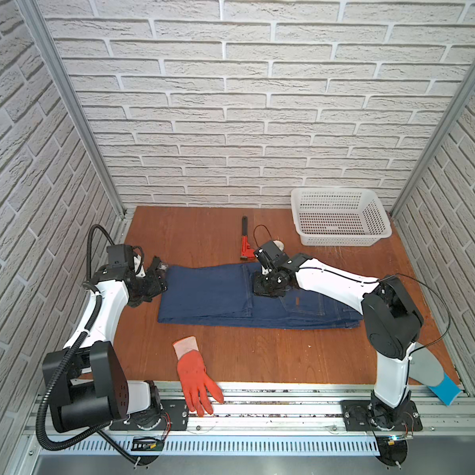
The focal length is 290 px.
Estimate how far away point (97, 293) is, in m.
0.531
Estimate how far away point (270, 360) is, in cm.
85.2
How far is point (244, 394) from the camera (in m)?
0.821
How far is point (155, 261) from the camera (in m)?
1.056
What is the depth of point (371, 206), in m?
1.184
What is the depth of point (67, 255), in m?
0.894
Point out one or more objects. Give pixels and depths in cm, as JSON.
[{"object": "red work glove", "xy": [198, 386], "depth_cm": 78.3}, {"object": "white plastic perforated basket", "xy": [353, 216], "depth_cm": 124.1}]
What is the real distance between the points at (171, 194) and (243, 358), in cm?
72.4
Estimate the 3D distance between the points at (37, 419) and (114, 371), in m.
0.098
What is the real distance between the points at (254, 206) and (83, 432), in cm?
98.2
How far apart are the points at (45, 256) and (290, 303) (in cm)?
74.0
